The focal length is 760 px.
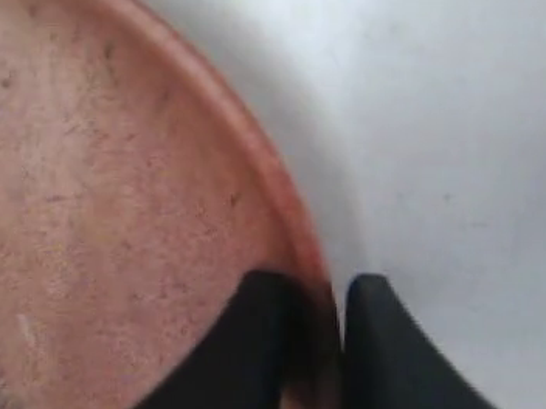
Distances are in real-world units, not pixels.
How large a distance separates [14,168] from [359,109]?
5.4 cm

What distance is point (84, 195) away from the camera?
0.393 ft

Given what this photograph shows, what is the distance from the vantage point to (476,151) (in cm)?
11.6

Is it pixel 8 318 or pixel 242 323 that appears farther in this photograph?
pixel 8 318

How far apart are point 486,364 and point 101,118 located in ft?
0.24

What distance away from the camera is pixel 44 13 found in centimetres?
11.1

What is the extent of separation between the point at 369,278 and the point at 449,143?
0.02m

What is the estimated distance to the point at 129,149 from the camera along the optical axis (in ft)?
0.38

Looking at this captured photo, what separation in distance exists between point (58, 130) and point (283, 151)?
0.04 metres

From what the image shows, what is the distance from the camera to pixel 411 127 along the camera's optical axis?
117 mm

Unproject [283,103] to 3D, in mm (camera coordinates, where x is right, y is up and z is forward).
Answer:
(2, 16, 120)

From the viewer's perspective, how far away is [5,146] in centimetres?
11.9

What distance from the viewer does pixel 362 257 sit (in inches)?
4.97

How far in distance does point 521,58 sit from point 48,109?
7.1 centimetres

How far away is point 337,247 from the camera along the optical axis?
127mm

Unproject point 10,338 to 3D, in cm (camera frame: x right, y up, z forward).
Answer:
(-4.3, -2.2, 12.9)

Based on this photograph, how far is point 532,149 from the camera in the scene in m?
0.11

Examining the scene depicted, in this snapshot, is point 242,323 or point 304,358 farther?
point 304,358

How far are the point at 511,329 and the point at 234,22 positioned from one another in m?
0.07

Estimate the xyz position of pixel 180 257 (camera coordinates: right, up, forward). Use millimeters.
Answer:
(-14, -8, 121)

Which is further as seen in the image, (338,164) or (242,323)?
(338,164)
